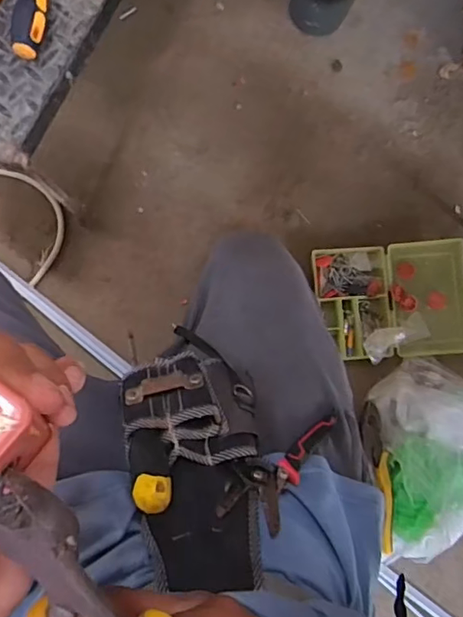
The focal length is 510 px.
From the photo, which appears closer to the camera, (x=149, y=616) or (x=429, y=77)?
(x=149, y=616)

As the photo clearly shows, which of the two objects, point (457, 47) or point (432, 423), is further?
point (457, 47)

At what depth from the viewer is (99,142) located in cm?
77.5

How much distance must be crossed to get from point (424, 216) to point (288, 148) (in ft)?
0.775

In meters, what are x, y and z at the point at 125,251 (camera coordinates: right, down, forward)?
(-0.158, -0.085, 0.776)

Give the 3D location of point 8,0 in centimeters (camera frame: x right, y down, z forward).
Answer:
(-22.6, -31.2, 53.5)

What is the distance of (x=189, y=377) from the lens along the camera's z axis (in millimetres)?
487

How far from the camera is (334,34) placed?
82.2 centimetres

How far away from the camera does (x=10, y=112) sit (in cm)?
53.1

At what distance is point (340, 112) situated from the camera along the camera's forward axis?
81.0cm

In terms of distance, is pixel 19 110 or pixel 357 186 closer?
pixel 19 110

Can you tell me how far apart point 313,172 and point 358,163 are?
72 mm

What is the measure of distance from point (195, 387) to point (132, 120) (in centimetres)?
48.8

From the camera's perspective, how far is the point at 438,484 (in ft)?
2.213

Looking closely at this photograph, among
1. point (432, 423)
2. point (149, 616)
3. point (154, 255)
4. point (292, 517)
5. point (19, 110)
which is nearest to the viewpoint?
point (149, 616)

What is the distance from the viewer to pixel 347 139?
80.4 cm

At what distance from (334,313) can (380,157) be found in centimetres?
25.9

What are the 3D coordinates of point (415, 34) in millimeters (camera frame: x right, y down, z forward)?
(304, -451, 833)

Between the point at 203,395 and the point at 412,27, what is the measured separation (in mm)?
727

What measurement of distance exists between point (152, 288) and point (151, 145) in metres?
0.217

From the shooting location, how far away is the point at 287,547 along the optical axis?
0.423 metres

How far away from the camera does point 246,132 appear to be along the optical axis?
80.1 cm

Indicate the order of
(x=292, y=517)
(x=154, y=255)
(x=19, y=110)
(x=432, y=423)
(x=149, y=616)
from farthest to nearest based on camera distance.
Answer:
(x=154, y=255) → (x=432, y=423) → (x=19, y=110) → (x=292, y=517) → (x=149, y=616)
